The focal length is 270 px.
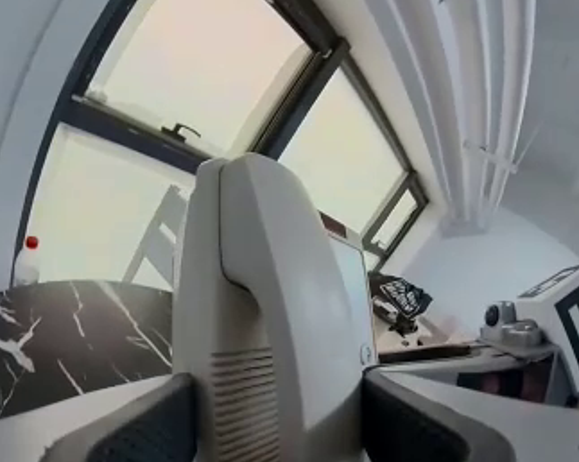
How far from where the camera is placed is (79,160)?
0.846 m

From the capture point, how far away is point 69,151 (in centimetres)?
80.2

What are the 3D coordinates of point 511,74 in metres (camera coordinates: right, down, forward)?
(0.988, -0.712, 0.927)

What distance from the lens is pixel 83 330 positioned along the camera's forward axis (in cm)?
33.6

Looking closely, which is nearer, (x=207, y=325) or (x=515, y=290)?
(x=207, y=325)

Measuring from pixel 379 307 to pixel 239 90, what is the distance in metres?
1.075

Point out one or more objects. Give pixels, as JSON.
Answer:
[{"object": "handset", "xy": [260, 378]}]

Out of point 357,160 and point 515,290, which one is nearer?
point 357,160

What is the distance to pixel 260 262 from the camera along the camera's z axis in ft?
0.331

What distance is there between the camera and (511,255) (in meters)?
3.545

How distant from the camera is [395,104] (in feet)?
5.192

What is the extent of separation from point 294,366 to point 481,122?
199.8 cm

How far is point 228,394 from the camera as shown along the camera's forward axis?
96mm

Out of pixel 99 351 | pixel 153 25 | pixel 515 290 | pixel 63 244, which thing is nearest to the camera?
pixel 99 351

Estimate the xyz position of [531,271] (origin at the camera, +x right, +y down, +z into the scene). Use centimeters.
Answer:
(370.9, 57.0, 333.1)

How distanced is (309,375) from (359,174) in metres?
2.156

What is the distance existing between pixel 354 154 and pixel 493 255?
11.113 ft

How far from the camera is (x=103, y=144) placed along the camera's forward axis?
878 millimetres
